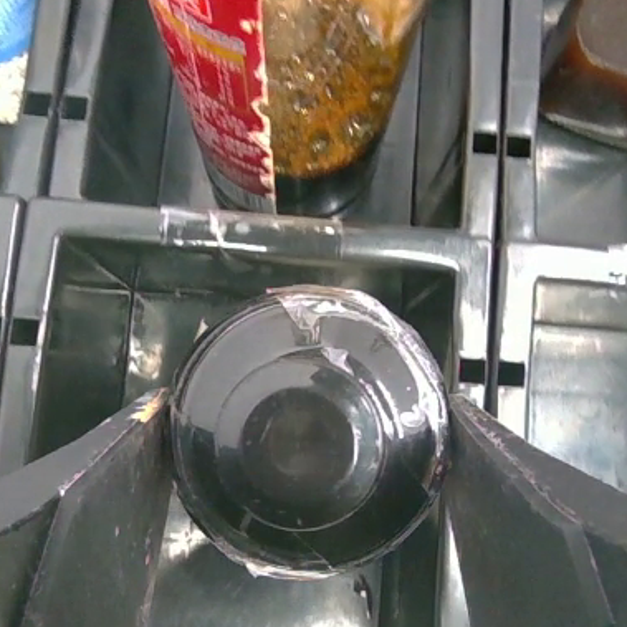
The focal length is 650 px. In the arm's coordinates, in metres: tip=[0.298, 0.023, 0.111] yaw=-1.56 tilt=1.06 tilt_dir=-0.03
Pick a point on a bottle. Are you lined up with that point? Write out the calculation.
Bottle: at (310, 404)
Going straight down, the gripper lands at: (307, 410)
Error right in the image ≈ -0.001 m
Error up in the image ≈ -0.001 m
Image right, in the arm's axes = (cos(yaw), sin(yaw)) = (cos(-1.56), sin(-1.56)) = (0.011, -1.000)
Image up, in the arm's axes = (-sin(yaw), cos(yaw)) = (1.000, 0.011)
Move = error right * image right + error up * image up = -0.001 * (0.011, -1.000) + (-0.001) * (1.000, 0.011) = (-0.001, 0.001) m
New position = tip + move = (0.298, 0.023) + (-0.001, 0.001) = (0.297, 0.024) m
Distance to move = sqrt((-0.001)^2 + 0.001^2) = 0.001 m
Lined up (within 0.02 m)? 0.001 < 0.02, so yes
